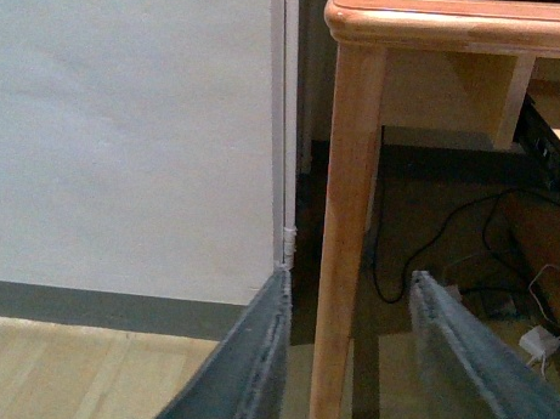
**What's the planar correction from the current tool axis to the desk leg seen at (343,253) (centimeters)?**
Move 2.8 cm right and 22.3 cm down.

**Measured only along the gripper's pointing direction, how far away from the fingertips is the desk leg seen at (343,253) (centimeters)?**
Close to 29.8 cm.

